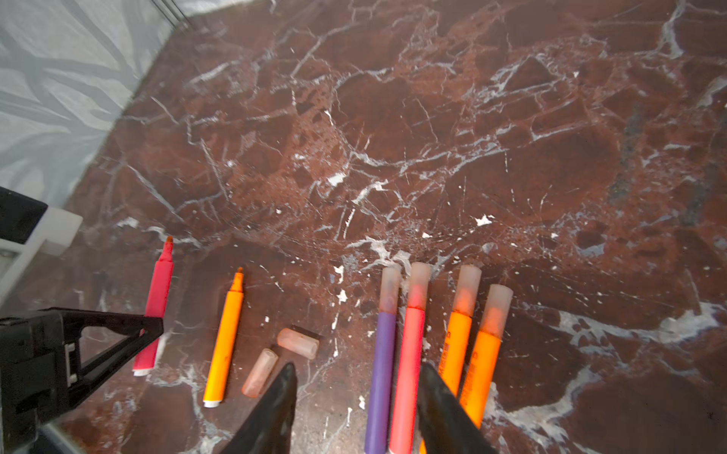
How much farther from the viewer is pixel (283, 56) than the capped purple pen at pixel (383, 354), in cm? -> 21.0
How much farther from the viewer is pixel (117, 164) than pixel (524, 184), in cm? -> 24.0
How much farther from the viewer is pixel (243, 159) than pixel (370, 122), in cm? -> 5.1
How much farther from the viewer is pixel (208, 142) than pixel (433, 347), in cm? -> 19.5
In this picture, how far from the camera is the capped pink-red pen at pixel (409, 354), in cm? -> 19.5
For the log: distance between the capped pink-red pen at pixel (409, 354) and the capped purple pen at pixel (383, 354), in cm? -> 2.0
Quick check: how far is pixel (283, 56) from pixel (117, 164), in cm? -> 35.3
